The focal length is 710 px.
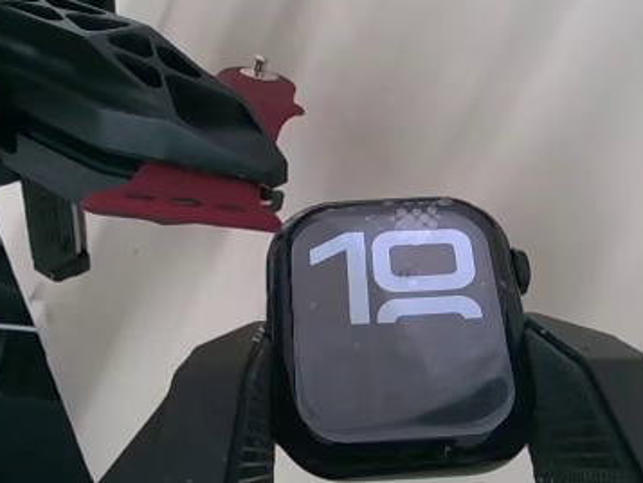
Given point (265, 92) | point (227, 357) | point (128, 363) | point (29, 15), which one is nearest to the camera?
point (227, 357)

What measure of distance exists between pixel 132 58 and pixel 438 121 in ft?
0.289

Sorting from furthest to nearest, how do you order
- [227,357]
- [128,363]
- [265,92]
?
[128,363] → [265,92] → [227,357]

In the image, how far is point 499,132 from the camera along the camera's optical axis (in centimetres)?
16.7

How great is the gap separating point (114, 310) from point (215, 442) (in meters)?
0.253

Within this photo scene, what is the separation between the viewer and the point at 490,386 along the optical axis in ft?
0.287

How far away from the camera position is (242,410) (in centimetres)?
7.3

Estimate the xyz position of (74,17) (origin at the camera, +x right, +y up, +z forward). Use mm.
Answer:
(-45, 41, 132)

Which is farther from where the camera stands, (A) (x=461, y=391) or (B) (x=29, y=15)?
(B) (x=29, y=15)

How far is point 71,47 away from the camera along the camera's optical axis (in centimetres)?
12.0

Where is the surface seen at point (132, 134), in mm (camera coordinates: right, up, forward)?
(-30, 17, 113)

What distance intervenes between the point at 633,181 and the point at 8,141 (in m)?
0.119

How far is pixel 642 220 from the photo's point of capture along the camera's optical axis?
13.6 cm

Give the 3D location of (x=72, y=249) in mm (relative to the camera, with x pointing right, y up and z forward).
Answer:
(-62, -2, 179)

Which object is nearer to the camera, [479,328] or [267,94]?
[479,328]

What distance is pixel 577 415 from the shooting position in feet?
0.247

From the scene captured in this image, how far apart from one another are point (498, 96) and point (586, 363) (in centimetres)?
10.4

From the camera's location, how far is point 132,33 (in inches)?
4.89

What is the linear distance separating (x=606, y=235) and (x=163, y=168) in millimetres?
86

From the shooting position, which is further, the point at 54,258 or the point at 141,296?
the point at 141,296

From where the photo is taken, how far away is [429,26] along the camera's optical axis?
0.191m

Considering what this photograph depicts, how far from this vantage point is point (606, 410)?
0.069 metres

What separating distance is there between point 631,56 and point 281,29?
0.132m
